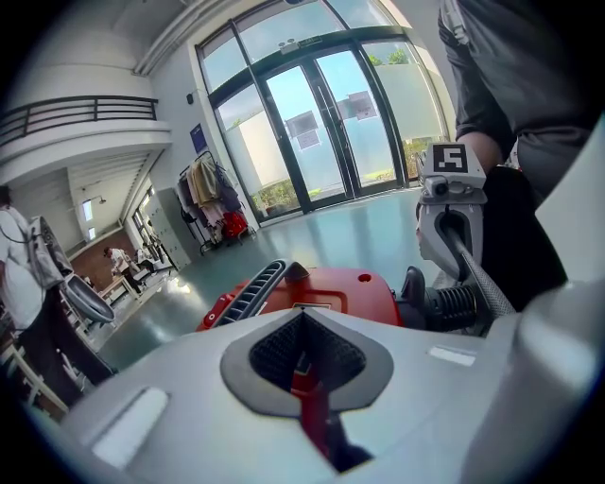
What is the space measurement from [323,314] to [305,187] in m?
2.206

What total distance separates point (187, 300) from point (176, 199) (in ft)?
7.669

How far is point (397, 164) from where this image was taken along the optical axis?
1.687m

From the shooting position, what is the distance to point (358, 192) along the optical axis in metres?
1.995

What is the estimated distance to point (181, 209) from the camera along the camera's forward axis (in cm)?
207.9

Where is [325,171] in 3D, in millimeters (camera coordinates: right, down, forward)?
(331, -999, 1976)

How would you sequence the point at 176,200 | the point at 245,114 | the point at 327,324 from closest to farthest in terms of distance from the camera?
1. the point at 327,324
2. the point at 245,114
3. the point at 176,200

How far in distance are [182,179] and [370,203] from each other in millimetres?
2715

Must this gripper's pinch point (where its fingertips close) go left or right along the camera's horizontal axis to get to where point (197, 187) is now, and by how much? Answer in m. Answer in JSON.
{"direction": "left", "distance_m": 1.448}

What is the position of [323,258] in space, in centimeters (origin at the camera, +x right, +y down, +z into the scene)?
(14.1, 13.3, 96.8)

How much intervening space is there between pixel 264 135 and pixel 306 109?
2.446 feet

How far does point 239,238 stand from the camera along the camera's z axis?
1.980 meters

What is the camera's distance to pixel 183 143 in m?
1.773

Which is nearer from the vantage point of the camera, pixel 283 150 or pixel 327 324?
pixel 327 324

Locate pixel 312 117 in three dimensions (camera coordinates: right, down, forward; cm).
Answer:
(13.0, -170.7, 164.3)

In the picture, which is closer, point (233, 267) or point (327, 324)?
point (327, 324)

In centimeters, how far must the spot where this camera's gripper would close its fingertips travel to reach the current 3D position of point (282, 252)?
117.6

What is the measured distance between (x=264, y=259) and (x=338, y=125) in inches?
77.72

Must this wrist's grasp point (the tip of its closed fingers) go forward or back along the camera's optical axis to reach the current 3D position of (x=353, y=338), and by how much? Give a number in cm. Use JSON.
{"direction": "back", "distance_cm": 5.1}

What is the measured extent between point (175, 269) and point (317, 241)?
395.6cm

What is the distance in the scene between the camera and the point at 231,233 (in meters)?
1.998

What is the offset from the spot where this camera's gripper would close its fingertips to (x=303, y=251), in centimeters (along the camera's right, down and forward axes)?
(-0.2, 4.9, 103.6)

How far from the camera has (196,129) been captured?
1646mm

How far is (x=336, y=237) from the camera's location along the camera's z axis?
119.3 cm

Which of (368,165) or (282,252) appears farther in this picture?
(368,165)

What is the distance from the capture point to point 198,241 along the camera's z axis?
2.492 m

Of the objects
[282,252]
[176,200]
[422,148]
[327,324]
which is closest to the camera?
[327,324]
